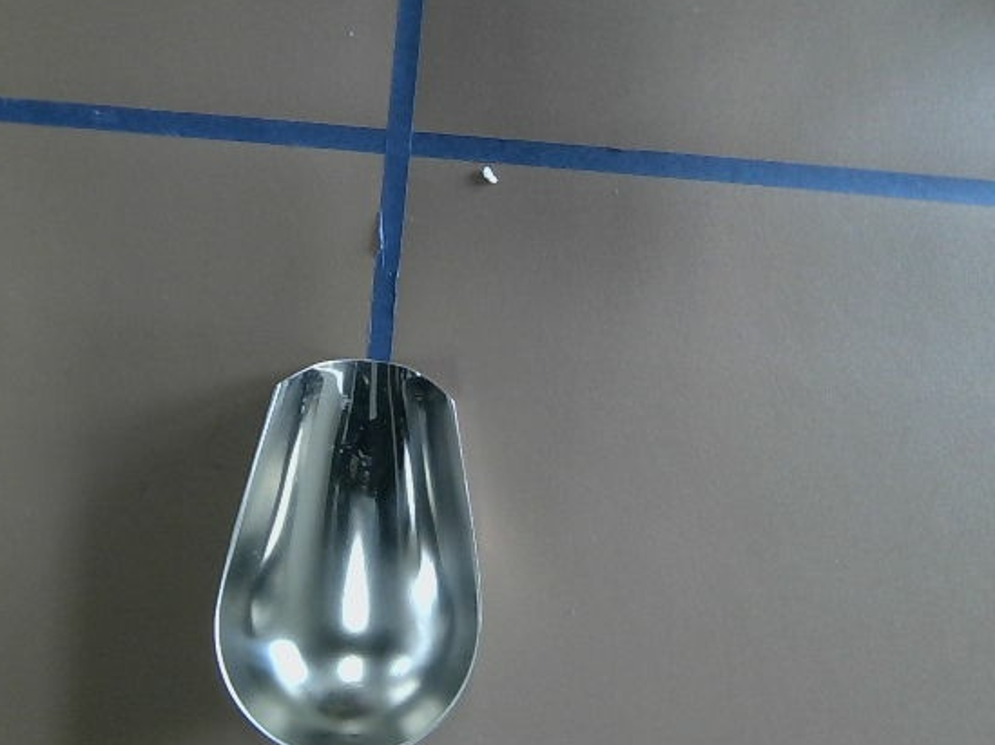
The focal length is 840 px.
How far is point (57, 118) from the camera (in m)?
0.340
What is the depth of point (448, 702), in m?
0.310
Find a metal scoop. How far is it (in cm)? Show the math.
Position in the image: (348, 600)
Opposite edges: (220, 598), (479, 598)
Size in the image = 479 - 220 = 259 px
Real size ≈ 9.7 cm
Depth = focal length * real size / size in the image = 840 * 9.7 / 259 = 31.5 cm
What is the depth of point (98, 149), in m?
0.340
